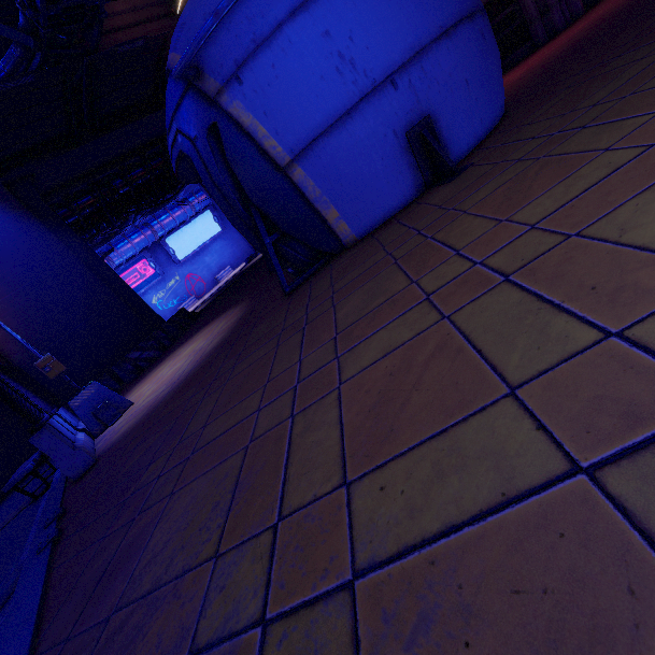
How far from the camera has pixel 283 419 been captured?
266 centimetres

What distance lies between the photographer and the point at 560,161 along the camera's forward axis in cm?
312

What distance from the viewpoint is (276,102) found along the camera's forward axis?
5108 millimetres

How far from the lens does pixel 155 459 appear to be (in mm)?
3922

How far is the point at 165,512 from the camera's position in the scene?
8.94ft

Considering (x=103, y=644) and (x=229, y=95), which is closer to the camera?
(x=103, y=644)

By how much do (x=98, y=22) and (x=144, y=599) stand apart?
733 inches

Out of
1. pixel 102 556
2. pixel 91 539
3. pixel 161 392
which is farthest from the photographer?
pixel 161 392

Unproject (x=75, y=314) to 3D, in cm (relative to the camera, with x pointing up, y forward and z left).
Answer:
(58, 1526, 1124)

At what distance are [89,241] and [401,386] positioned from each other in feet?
83.2

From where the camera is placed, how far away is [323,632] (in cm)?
121

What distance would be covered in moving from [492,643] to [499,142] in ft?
19.8

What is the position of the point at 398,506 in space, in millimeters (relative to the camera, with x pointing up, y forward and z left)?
(-729, 1414, -289)

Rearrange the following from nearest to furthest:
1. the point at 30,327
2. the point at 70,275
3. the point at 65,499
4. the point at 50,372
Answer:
the point at 65,499 < the point at 50,372 < the point at 30,327 < the point at 70,275

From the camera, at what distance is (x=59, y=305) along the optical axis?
49.1ft

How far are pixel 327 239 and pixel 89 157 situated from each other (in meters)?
18.1

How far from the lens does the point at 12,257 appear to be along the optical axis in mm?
14250

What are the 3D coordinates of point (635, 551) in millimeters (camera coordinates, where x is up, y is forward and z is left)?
(-562, 875, -772)

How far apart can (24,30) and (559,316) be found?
1872 cm

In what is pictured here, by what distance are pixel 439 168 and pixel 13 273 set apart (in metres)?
17.2

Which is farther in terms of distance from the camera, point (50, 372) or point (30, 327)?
point (30, 327)

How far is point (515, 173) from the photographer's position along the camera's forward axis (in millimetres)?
3646

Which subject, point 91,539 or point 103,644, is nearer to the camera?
point 103,644
